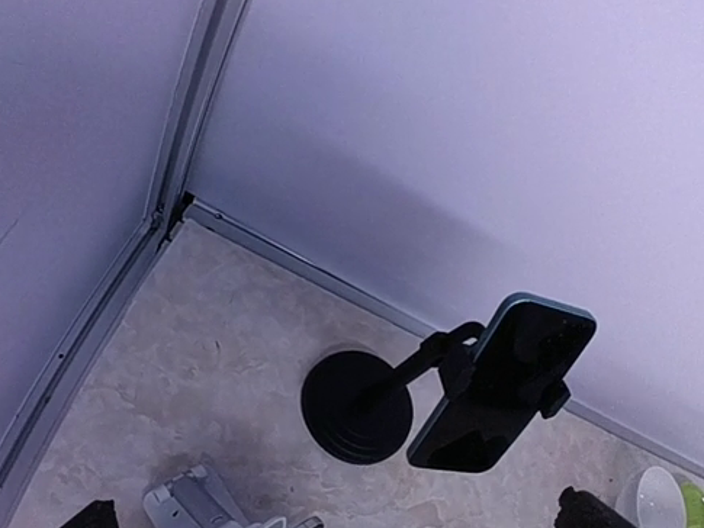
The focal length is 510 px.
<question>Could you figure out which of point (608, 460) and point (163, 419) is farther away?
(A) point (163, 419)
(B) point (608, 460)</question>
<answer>B</answer>
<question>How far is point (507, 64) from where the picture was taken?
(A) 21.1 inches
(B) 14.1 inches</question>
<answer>B</answer>
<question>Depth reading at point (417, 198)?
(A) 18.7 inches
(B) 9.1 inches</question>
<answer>A</answer>
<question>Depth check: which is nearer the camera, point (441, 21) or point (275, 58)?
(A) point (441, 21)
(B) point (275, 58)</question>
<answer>A</answer>
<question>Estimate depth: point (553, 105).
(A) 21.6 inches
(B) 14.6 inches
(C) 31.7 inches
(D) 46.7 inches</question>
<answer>B</answer>
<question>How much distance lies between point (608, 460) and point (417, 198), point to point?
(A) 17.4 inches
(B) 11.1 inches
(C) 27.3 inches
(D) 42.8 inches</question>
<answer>A</answer>
